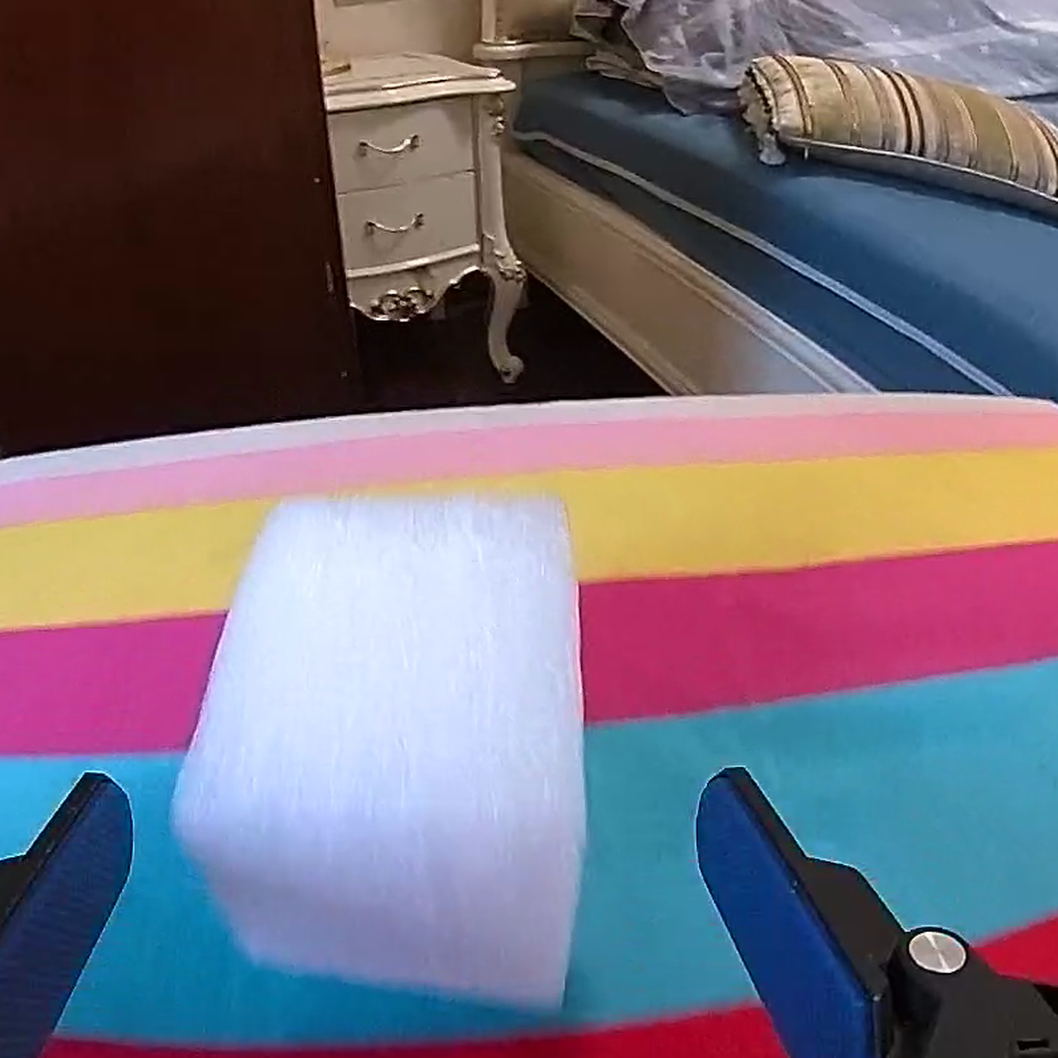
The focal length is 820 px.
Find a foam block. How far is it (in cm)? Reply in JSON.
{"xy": [378, 794], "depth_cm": 9.8}
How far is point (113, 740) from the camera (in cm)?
18.1
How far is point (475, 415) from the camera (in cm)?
26.5
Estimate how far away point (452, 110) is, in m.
1.255
